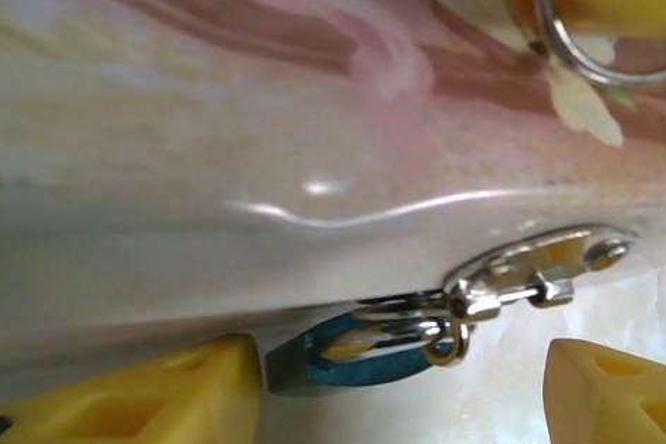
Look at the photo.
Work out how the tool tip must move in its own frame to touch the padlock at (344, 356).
The displacement from the fingertips to the padlock at (344, 356) in the end-effector frame is 9 millimetres left, 5 millimetres up and 3 millimetres back.
